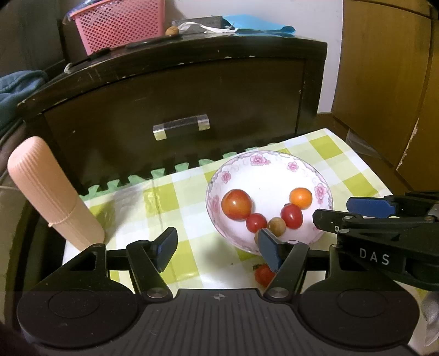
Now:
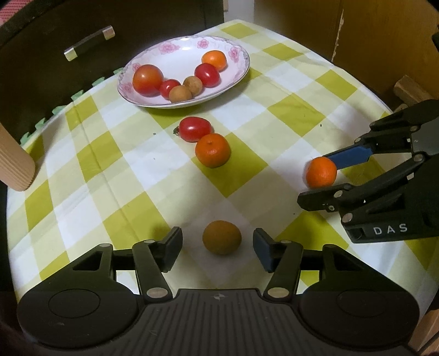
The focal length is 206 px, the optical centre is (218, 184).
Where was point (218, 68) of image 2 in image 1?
[303, 209]
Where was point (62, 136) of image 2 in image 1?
[137, 218]
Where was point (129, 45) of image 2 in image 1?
[220, 139]
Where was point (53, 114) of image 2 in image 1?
[129, 182]
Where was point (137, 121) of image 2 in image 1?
[217, 242]
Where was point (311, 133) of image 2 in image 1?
hidden
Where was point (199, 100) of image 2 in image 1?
hidden
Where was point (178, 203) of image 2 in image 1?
hidden
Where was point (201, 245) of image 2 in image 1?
out of view
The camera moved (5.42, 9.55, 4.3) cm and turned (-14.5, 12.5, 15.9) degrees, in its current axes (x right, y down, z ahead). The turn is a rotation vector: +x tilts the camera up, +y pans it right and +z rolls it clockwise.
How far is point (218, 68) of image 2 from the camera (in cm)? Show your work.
Same point in image 1: (303, 209)
Lens distortion: too large to triangulate
Depth by eye ≈ 24.9 cm
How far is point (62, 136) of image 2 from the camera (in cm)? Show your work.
Same point in image 1: (137, 218)
Lens distortion: too large to triangulate
Depth by eye ≈ 23.8 cm
